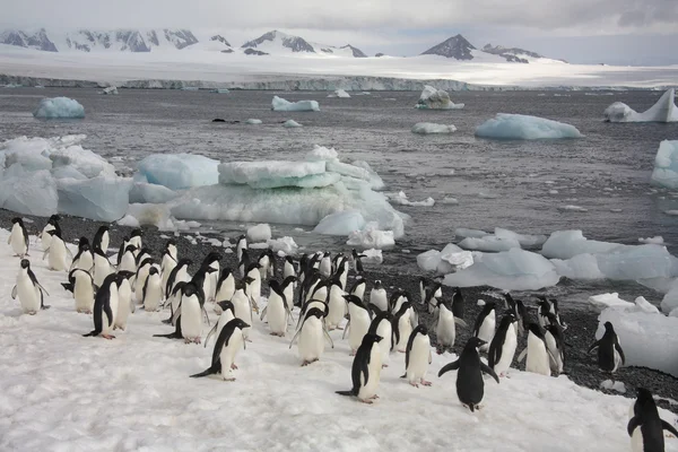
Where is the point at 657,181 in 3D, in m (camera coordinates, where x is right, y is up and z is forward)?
(11.69, 1.64, 24.00)

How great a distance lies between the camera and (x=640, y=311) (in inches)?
390

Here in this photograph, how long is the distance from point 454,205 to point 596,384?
12.9 meters

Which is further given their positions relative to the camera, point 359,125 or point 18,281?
point 359,125

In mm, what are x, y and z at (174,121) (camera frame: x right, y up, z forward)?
(-14025, 8916, 55688)

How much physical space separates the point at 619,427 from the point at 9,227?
42.4 feet

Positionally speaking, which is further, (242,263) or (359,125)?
(359,125)

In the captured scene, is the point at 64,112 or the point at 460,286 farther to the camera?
the point at 64,112

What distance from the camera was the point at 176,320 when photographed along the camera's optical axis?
700cm

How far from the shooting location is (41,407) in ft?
16.0

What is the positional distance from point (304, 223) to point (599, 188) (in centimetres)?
1274

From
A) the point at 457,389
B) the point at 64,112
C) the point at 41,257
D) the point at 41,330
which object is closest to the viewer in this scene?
the point at 457,389

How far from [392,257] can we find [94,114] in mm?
53984

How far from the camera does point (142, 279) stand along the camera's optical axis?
28.6 feet

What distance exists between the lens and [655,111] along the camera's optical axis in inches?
2178

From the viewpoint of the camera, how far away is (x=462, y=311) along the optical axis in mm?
10070

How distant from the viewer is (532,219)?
18.6 meters

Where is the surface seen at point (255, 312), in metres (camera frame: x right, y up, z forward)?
(-1.14, -1.18, 8.95)

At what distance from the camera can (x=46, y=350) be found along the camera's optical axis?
6141mm

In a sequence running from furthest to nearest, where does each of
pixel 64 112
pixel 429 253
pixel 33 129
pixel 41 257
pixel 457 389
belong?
pixel 64 112 → pixel 33 129 → pixel 429 253 → pixel 41 257 → pixel 457 389

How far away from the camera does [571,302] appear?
11.5 meters

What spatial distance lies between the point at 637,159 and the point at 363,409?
3124 centimetres

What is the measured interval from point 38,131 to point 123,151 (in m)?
13.3
